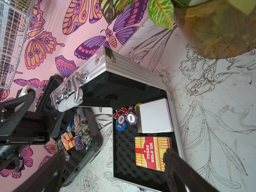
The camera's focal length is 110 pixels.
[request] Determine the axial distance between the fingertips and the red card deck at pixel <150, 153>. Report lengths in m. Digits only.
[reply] 0.111
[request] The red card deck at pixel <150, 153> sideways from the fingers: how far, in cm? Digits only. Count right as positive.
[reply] 8.7
